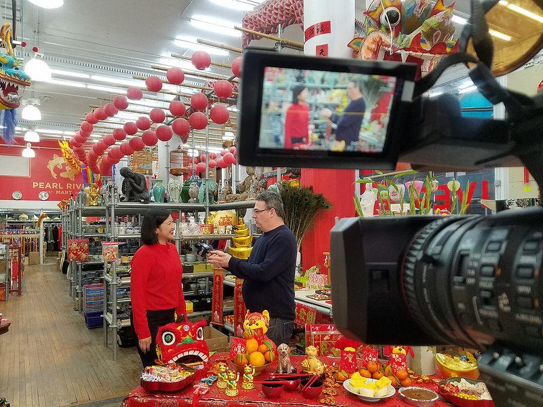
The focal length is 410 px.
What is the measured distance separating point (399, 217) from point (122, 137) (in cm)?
762

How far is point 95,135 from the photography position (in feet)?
43.7

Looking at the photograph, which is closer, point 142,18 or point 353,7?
point 353,7

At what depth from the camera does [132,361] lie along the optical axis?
14.0 ft

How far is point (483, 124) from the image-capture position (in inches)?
17.2

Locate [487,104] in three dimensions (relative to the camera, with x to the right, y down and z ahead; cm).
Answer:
(26, -12, 49)

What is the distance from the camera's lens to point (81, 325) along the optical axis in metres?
5.75

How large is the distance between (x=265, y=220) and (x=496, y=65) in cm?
197

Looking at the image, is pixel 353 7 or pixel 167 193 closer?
pixel 353 7

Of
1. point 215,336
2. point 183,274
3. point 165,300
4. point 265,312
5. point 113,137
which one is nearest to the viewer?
point 265,312

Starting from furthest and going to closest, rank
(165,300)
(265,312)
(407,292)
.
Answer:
1. (165,300)
2. (265,312)
3. (407,292)

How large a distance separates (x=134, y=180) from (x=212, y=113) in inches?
56.0

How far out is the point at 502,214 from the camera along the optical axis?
48 cm

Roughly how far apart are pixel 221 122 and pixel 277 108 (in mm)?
5445

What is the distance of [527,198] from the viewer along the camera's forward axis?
7.36 feet

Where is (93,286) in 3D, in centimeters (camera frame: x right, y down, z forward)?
(-257, 120, 589)

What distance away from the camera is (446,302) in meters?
0.51

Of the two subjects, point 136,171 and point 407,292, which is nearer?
point 407,292

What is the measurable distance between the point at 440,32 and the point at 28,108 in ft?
20.6

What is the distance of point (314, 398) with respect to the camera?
5.58 ft

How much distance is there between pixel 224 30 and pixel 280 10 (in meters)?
2.30

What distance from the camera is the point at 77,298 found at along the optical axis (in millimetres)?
6828

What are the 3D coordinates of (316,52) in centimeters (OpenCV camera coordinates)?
(36, -119, 324)
